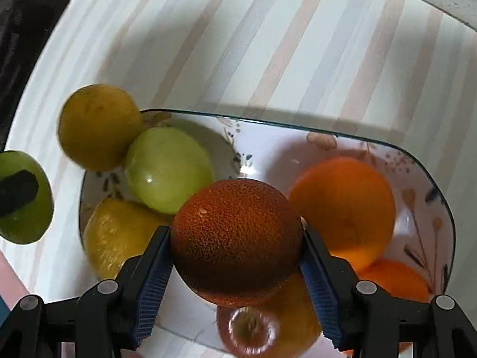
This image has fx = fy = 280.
<question>To have a horizontal scan of the image reach the yellow fruit seen at 100,121 before the brownish fruit seen at 236,234, should it begin at the right or left edge? Return JSON.</question>
<answer>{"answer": "left"}</answer>
<question>Packing a shelf left to right in the order shown in the photo, does the yellow fruit seen at 100,121 go in after or before the brownish fruit seen at 236,234? Return JSON.</question>
<answer>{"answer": "before"}</answer>
<question>Ranking the objects by how close they appear to the image's bottom edge, closest first, does the yellow fruit seen at 100,121 rank above the brownish fruit seen at 236,234? Return JSON.</question>
<answer>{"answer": "no"}</answer>
<question>Someone says the brownish fruit seen at 236,234 is nearer to the camera than the yellow fruit seen at 100,121. Are they right? Return JSON.</question>
<answer>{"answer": "yes"}</answer>
